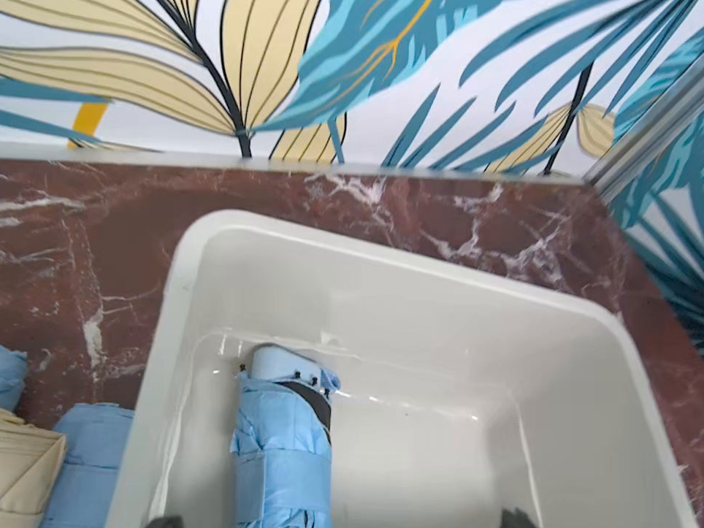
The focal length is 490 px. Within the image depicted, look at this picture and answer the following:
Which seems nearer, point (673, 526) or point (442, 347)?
point (673, 526)

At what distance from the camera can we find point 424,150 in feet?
1.973

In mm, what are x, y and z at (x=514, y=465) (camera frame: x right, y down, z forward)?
(124, 145, 386)

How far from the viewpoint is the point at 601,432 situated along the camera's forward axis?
32.8 cm

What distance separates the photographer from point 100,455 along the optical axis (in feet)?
0.895

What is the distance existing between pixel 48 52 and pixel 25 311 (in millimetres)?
191

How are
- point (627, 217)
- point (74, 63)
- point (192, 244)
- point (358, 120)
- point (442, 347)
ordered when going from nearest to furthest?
point (192, 244)
point (442, 347)
point (74, 63)
point (358, 120)
point (627, 217)

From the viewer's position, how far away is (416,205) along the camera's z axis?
1.813 ft

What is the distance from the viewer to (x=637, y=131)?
2.251 ft

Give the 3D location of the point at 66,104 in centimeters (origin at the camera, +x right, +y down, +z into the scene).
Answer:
(-24.7, -12.9, 41.5)

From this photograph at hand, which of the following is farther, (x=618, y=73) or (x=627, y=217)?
(x=627, y=217)

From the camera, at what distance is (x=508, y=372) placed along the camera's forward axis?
0.387 m

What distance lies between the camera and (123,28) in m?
0.380

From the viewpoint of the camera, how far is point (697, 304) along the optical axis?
656 mm

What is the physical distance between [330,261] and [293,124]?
0.863 feet

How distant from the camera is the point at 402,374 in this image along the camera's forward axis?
1.256ft

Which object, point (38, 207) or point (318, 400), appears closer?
point (318, 400)

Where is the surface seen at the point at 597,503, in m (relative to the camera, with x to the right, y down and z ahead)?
(0.155, 0.142, 0.319)

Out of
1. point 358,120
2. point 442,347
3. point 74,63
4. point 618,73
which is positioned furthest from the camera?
point 618,73

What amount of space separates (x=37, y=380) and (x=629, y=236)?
753mm

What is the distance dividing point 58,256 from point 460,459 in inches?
13.74

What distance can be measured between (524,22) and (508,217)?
0.677ft

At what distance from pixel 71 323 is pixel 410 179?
1.230 ft
